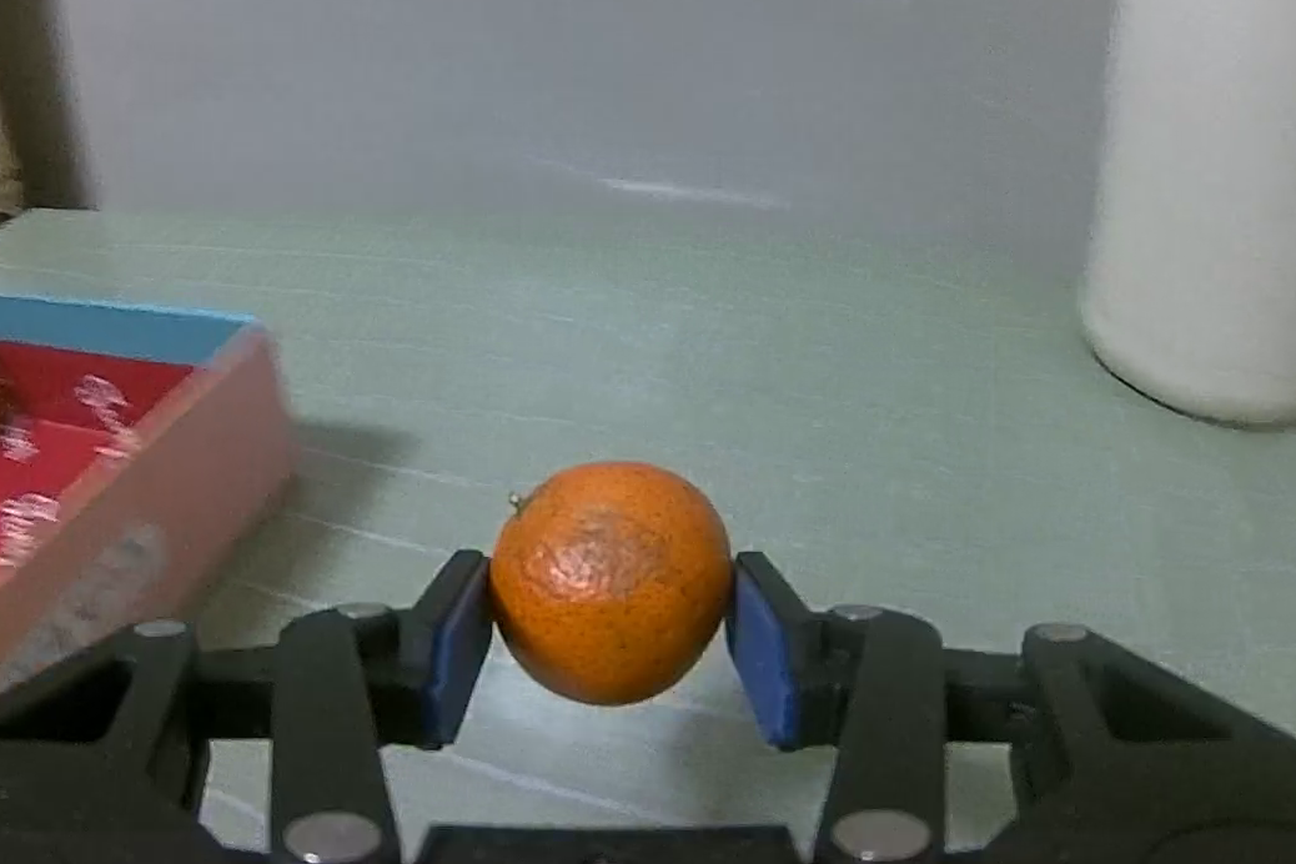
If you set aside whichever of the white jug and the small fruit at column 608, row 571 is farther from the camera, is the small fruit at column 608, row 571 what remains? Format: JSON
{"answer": "yes"}
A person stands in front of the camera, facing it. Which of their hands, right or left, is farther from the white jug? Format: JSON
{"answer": "right"}
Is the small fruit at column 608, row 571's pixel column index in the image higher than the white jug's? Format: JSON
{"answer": "no"}
